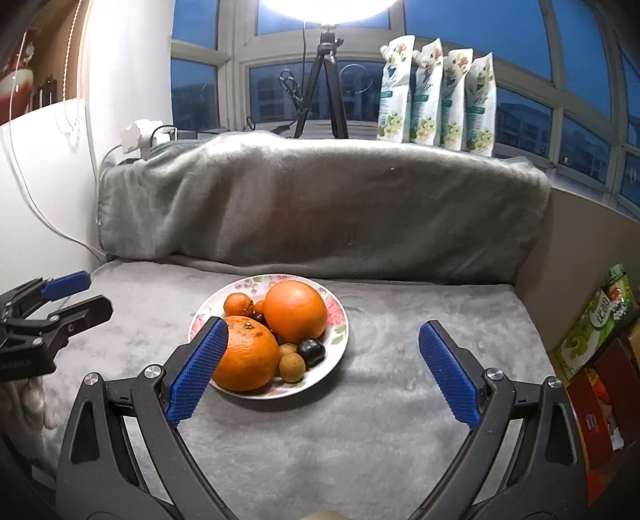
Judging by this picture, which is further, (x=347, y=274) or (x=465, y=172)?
(x=347, y=274)

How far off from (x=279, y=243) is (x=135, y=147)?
0.33m

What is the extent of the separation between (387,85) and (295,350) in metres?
0.48

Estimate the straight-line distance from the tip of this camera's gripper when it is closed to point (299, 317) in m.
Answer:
0.11

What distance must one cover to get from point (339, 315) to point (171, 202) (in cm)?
30.6

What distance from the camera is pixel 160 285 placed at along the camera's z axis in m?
0.34

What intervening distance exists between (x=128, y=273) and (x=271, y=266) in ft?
0.98

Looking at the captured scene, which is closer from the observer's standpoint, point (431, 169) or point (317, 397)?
point (317, 397)

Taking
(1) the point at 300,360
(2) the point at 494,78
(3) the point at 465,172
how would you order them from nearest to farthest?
(1) the point at 300,360 → (3) the point at 465,172 → (2) the point at 494,78

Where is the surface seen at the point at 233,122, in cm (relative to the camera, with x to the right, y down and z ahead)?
(-39.7, -58.4, 94.9)

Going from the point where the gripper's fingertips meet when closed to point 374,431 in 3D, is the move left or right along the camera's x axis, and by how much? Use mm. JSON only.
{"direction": "right", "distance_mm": 45}

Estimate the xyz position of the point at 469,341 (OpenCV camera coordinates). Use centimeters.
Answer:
(17.8, 10.8, 24.5)

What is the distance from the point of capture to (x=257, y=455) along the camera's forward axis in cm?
14.9

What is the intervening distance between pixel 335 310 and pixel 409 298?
11.4cm

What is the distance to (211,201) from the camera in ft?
1.09

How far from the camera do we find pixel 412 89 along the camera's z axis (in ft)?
1.22

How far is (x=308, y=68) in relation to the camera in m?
0.84

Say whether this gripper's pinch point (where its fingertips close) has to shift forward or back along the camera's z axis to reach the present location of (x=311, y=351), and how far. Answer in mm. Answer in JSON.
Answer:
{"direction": "forward", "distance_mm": 88}

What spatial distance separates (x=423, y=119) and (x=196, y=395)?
50.3 cm

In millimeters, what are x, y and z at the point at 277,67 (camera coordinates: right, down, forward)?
(-194, -811, 845)

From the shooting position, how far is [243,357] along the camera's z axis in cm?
17.2

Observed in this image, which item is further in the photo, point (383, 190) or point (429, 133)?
point (429, 133)

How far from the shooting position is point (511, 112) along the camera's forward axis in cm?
75.5

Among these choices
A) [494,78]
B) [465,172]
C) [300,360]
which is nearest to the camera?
[300,360]

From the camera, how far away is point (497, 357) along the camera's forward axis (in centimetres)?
21.7

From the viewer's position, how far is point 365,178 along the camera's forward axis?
0.948 feet

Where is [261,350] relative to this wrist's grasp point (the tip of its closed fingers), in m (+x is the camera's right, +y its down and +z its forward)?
(-0.050, 0.043, 0.055)
